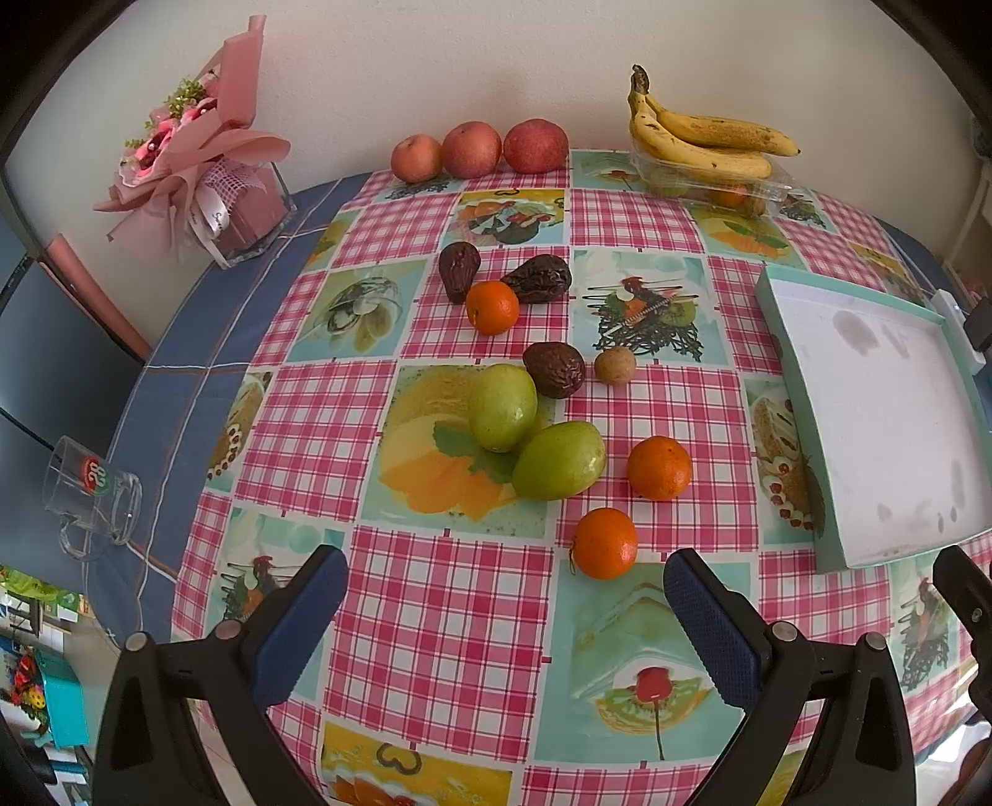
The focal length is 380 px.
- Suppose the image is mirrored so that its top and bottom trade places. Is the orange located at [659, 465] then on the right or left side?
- Right.
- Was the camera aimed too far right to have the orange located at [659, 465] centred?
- No.
